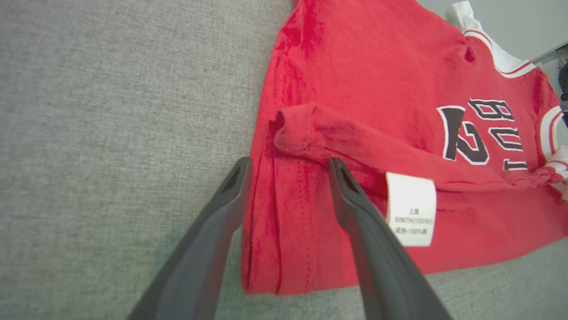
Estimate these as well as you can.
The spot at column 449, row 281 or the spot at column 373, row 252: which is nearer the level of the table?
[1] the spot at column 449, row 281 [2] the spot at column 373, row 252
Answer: [1] the spot at column 449, row 281
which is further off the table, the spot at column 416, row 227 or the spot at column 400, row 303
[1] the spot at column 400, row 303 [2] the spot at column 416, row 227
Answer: [1] the spot at column 400, row 303
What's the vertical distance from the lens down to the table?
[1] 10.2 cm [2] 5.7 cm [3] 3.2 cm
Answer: [1] 10.2 cm
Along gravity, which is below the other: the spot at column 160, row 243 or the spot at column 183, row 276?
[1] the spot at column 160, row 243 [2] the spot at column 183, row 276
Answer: [1] the spot at column 160, row 243
